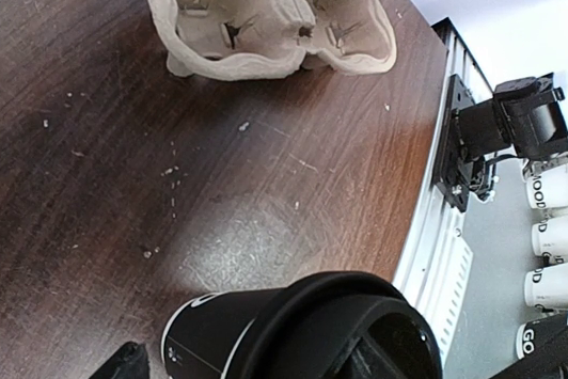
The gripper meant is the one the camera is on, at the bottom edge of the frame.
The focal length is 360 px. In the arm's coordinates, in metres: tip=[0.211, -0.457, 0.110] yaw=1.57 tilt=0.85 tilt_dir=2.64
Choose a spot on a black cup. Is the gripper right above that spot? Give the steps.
Black cup: at (251, 356)
Where the gripper would land: (245, 363)
Error right in the image ~ -0.002 m
Error up in the image ~ 0.004 m
Image right, in the arm's axes = (cos(yaw), sin(yaw)) = (cos(1.57), sin(1.57)) = (0.001, 1.000)
Image up, in the arm's axes = (-sin(yaw), cos(yaw)) = (-1.000, 0.001)
Move = error right * image right + error up * image up = -0.002 * (0.001, 1.000) + 0.004 * (-1.000, 0.001) = (-0.004, -0.002) m
Goal = tip + move = (0.211, -0.457) + (-0.004, -0.002) = (0.207, -0.459) m
Length of the move = sqrt((-0.004)**2 + (-0.002)**2) = 0.004 m
Lined up (within 0.02 m)? 0.004 < 0.02, so yes
